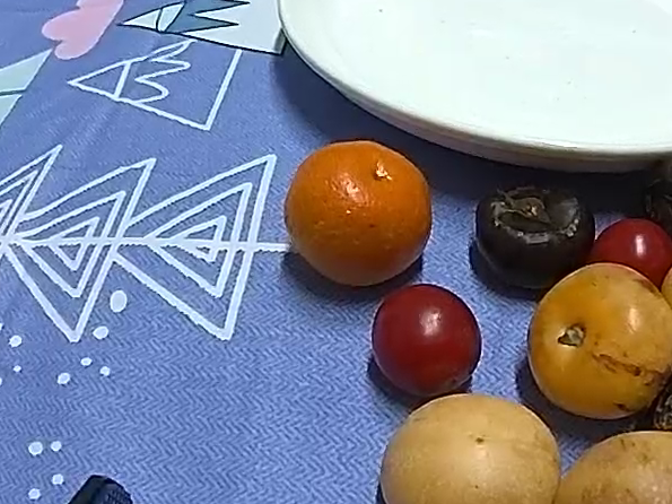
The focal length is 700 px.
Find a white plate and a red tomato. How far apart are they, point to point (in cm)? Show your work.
White plate: pixel (530, 26), depth ≈ 32.9 cm
Red tomato: pixel (424, 332), depth ≈ 19.3 cm
Offset in the image plane ≈ 15.3 cm
Depth offset = 32.9 - 19.3 = 13.6 cm
Straight-line distance = sqrt(offset in the image plane^2 + depth offset^2) = sqrt(15.3^2 + 13.6^2) = 20.5 cm
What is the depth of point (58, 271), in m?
0.236
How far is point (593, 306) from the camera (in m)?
0.185
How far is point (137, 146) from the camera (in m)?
0.282
